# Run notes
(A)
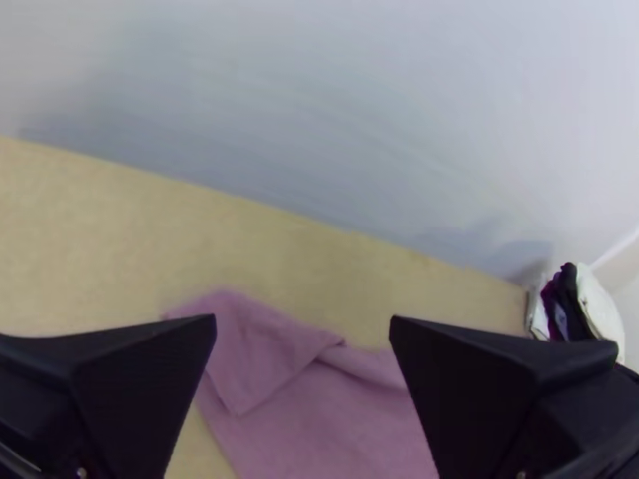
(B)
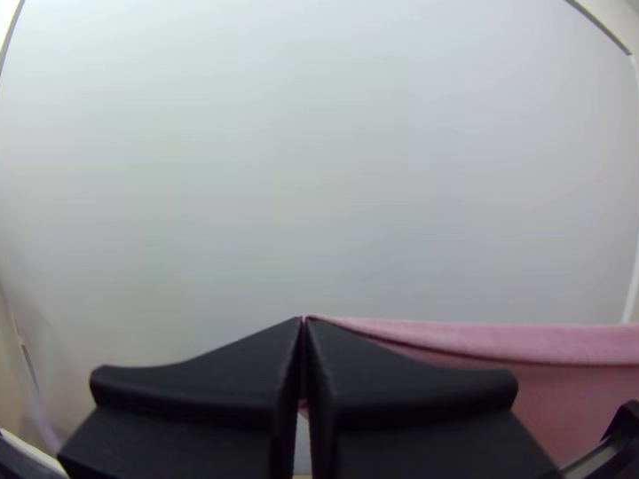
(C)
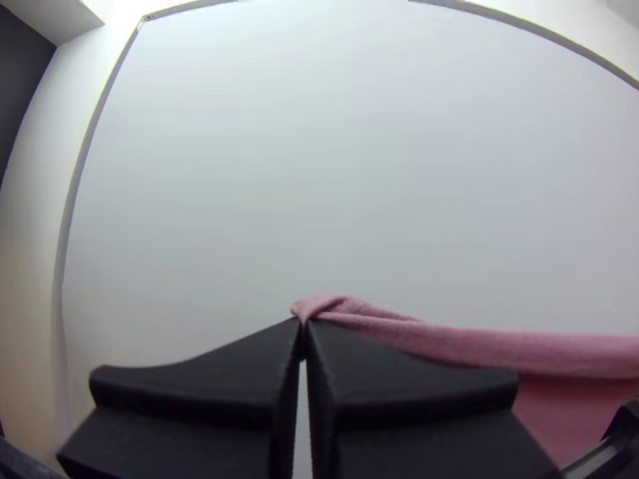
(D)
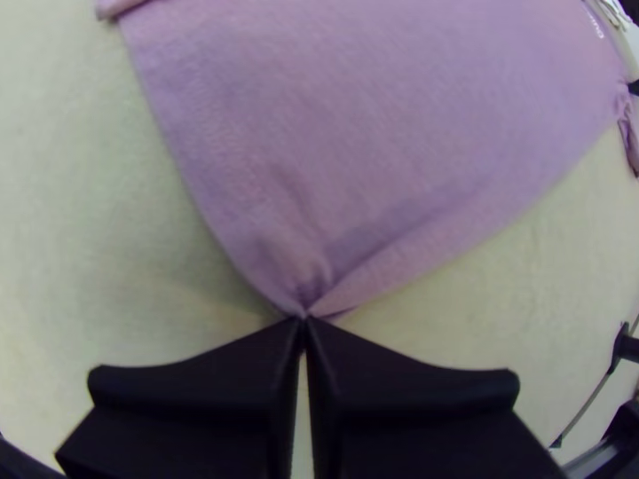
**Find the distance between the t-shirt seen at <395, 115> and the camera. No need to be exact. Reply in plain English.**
The camera is 13 centimeters from the t-shirt seen at <395, 115>.

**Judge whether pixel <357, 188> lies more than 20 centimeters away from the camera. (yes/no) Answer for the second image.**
Yes

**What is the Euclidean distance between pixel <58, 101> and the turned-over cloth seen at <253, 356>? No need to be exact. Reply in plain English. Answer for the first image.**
Roughly 38 centimeters in a straight line.

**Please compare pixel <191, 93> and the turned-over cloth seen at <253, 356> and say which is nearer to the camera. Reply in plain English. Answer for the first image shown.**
That would be the turned-over cloth seen at <253, 356>.

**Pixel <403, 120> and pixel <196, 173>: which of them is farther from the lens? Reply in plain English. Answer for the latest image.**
Pixel <403, 120> sits farther back.

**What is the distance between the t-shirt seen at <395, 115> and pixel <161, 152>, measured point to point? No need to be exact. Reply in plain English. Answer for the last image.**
roughly 10 centimeters

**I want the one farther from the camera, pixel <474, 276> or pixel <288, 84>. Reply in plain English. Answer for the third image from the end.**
Pixel <474, 276> is deeper.

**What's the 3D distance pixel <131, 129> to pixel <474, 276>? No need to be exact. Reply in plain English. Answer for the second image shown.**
The distance is about 67 centimeters.

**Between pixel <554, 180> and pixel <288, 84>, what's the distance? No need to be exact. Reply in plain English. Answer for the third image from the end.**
57 centimeters or so.

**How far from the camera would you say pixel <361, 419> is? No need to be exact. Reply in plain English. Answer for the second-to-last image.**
Its depth is about 4 centimeters.

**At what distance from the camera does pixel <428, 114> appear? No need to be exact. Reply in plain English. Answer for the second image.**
46 centimeters, roughly.

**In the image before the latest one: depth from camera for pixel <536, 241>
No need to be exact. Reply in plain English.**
Estimated at 42 centimeters.

